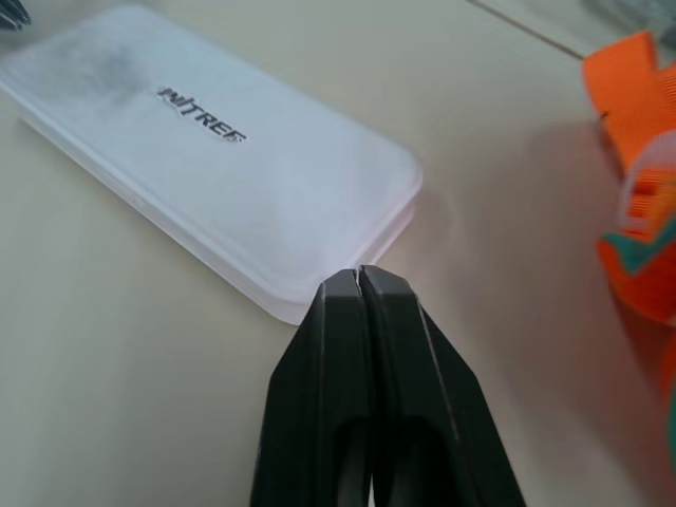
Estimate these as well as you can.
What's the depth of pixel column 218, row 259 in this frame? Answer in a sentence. Pixel column 218, row 259 has a depth from the camera of 0.120 m.
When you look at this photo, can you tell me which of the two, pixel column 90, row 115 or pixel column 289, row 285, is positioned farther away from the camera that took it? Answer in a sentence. Of pixel column 90, row 115 and pixel column 289, row 285, the one farther from the camera is pixel column 90, row 115.
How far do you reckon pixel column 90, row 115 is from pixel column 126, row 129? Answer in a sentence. distance from pixel column 90, row 115 to pixel column 126, row 129 is roughly 0.016 m
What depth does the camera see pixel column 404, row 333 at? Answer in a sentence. Pixel column 404, row 333 has a depth from the camera of 0.066 m.
